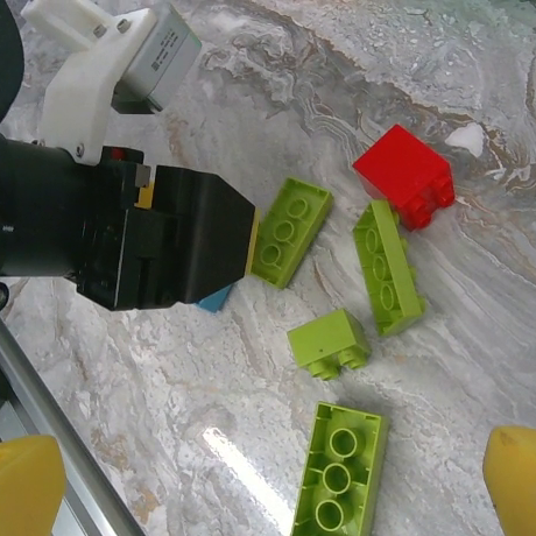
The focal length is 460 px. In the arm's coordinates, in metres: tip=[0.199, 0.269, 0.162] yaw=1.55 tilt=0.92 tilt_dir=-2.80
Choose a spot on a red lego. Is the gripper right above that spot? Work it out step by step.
Red lego: pixel (400, 169)
Where the gripper would land: (405, 458)
Offset right in the picture ~ 0.021 m
Offset up in the picture ~ 0.135 m
Picture right, in the arm's axes = (cos(yaw), sin(yaw)) = (cos(1.55), sin(1.55)) = (0.021, 1.000)
Picture up, in the arm's axes = (-sin(yaw), cos(yaw)) = (-1.000, 0.021)
Move = offset right * picture right + offset up * picture up = 0.021 * (0.021, 1.000) + 0.135 * (-1.000, 0.021) = (-0.135, 0.024) m
New position = tip + move = (0.199, 0.269) + (-0.135, 0.024) = (0.064, 0.293) m
Distance to move = sqrt((-0.135)**2 + 0.024**2) = 0.137 m
Lined up (within 0.02 m)? 0.137 >= 0.02, so no
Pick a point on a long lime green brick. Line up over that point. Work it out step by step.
Long lime green brick: pixel (332, 523)
Where the gripper would land: (405, 458)
Offset right in the picture ~ -0.033 m
Offset up in the picture ~ -0.027 m
Picture right, in the arm's axes = (cos(yaw), sin(yaw)) = (cos(1.55), sin(1.55)) = (0.021, 1.000)
Picture up, in the arm's axes = (-sin(yaw), cos(yaw)) = (-1.000, 0.021)
Move = offset right * picture right + offset up * picture up = -0.033 * (0.021, 1.000) + (-0.027) * (-1.000, 0.021) = (0.026, -0.034) m
New position = tip + move = (0.199, 0.269) + (0.026, -0.034) = (0.225, 0.235) m
Distance to move = sqrt(0.026**2 + (-0.034)**2) = 0.043 m
Already lined up (within 0.02 m)? 0.043 >= 0.02, so no
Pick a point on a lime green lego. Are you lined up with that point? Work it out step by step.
Lime green lego: pixel (330, 343)
Where the gripper would land: (405, 458)
Offset right in the picture ~ -0.023 m
Offset up in the picture ~ 0.053 m
Picture right, in the arm's axes = (cos(yaw), sin(yaw)) = (cos(1.55), sin(1.55)) = (0.021, 1.000)
Picture up, in the arm's axes = (-sin(yaw), cos(yaw)) = (-1.000, 0.021)
Move = offset right * picture right + offset up * picture up = -0.023 * (0.021, 1.000) + 0.053 * (-1.000, 0.021) = (-0.053, -0.022) m
New position = tip + move = (0.199, 0.269) + (-0.053, -0.022) = (0.146, 0.247) m
Distance to move = sqrt((-0.053)**2 + (-0.022)**2) = 0.057 m
Lined up (within 0.02 m)? 0.057 >= 0.02, so no
